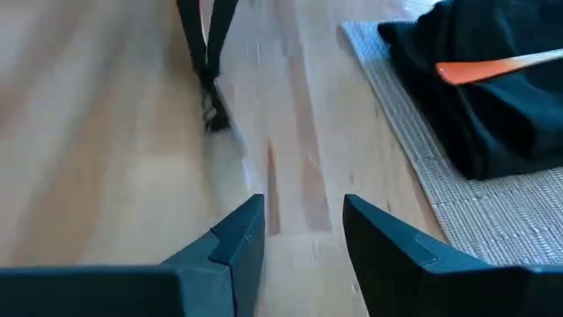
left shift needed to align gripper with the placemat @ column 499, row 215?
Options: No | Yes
No
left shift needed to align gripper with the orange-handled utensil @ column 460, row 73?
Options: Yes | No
No
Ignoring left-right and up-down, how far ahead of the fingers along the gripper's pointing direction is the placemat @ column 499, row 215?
21 mm
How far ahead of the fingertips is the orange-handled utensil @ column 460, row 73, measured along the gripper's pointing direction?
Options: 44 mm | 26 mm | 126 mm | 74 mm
74 mm
